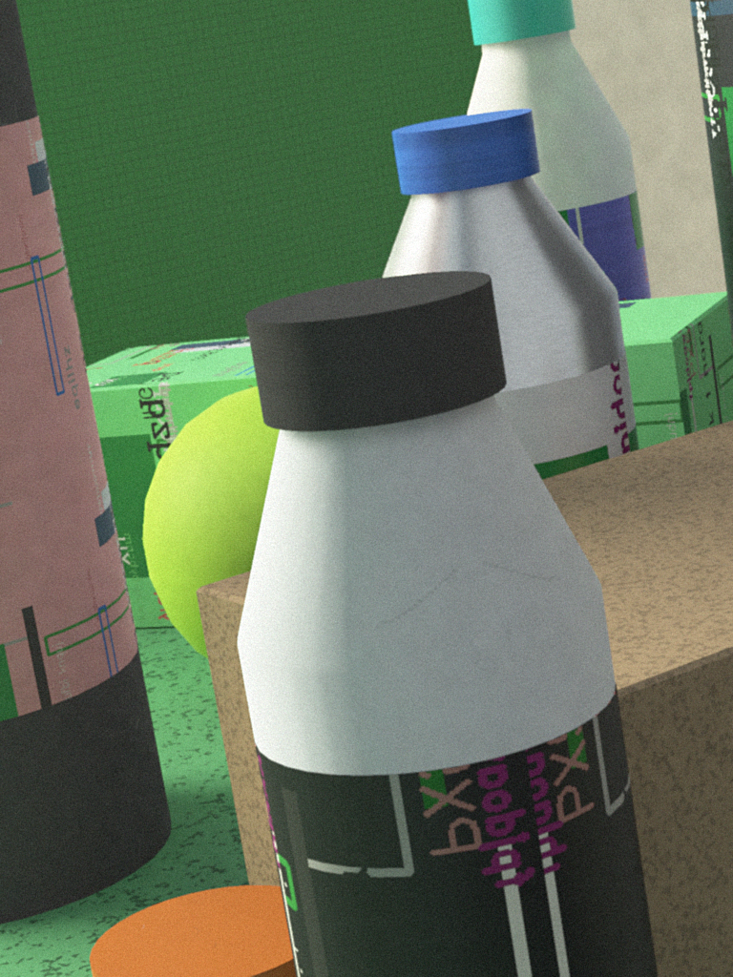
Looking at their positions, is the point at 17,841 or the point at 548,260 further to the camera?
the point at 548,260

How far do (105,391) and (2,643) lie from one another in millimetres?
197

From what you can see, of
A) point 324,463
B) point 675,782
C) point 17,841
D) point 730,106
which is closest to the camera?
point 324,463

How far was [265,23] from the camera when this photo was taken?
137.09 inches

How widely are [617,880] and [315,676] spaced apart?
0.151 feet

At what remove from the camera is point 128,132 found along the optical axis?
3337 millimetres

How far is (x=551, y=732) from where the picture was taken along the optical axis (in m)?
0.276

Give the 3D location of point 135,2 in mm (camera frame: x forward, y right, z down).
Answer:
(3330, -328, -690)

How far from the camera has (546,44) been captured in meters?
0.676

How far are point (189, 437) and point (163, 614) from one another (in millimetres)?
102

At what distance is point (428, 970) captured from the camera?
27.8 cm

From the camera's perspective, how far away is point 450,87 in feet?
12.230

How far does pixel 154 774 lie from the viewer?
48.3 cm

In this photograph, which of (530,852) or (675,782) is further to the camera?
(675,782)

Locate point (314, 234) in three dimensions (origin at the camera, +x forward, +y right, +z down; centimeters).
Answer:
(356.8, -7.9, -38.6)

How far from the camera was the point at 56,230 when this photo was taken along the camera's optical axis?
463 mm

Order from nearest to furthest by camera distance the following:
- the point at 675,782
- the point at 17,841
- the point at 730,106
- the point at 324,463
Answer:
1. the point at 324,463
2. the point at 675,782
3. the point at 17,841
4. the point at 730,106

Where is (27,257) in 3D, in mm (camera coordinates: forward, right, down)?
(448, -65, -44)

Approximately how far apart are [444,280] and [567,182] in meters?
0.393

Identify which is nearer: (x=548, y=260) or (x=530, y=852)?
(x=530, y=852)

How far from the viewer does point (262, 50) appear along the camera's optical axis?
3.482 m

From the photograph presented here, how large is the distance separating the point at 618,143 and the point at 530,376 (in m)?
0.215

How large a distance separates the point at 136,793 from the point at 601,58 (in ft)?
10.966
